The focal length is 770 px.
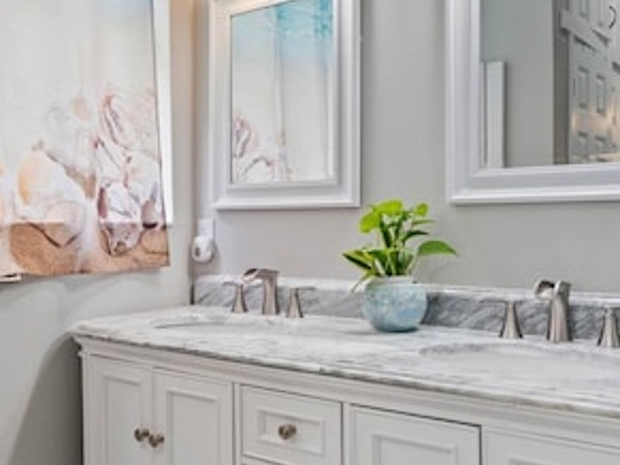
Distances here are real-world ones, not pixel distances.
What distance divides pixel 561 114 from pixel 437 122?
1.00ft

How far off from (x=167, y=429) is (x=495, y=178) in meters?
0.96

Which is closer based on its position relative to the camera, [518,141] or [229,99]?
[518,141]

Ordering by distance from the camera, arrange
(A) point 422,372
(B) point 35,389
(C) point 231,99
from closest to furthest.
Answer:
(A) point 422,372 → (B) point 35,389 → (C) point 231,99

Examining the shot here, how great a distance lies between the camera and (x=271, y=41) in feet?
7.46

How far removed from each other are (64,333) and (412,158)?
1029 mm

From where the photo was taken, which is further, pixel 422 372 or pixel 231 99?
pixel 231 99

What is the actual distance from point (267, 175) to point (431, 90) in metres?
0.56

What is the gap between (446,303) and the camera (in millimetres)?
1919

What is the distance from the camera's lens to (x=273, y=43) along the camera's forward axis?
2.27 m

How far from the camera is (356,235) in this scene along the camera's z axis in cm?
212

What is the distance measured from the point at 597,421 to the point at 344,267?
103 centimetres

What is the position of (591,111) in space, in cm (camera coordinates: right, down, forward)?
(60, -26, 173)

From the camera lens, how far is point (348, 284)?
83.5 inches

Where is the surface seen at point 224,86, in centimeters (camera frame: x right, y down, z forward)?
(-27, -46, 239)

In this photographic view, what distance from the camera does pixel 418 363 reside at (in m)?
1.47

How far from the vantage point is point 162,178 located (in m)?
2.31

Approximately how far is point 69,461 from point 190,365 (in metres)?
0.61

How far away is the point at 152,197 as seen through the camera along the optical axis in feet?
7.28

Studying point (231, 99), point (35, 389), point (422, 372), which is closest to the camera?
point (422, 372)

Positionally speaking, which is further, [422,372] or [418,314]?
[418,314]

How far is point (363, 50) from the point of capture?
209 cm

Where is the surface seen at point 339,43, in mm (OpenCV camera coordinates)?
(77, -517, 2125)
